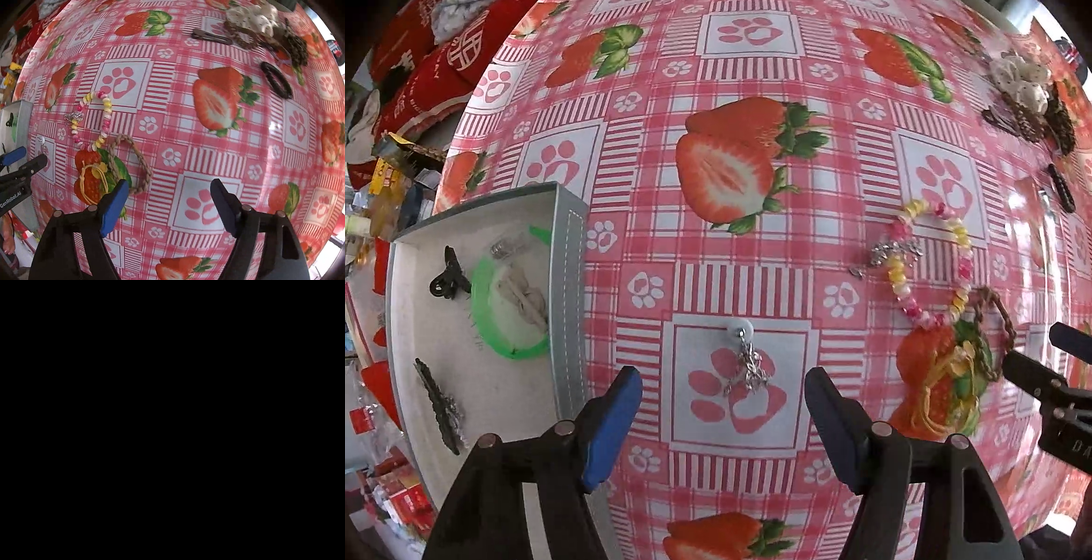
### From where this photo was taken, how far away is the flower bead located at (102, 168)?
The depth is 13.4 centimetres.

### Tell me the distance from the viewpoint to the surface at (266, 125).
That's 12.7 centimetres.

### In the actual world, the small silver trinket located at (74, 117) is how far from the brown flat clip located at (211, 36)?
Roughly 20.9 centimetres in a straight line.

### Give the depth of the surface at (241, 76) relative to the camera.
The depth is 12.9 centimetres.

